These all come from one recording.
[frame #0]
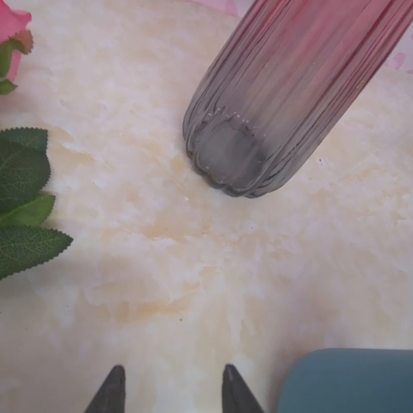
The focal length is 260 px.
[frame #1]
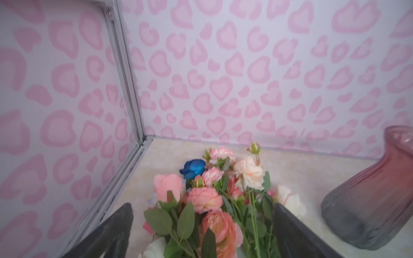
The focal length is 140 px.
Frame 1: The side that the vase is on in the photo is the right.
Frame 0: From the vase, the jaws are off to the left as seen in the photo.
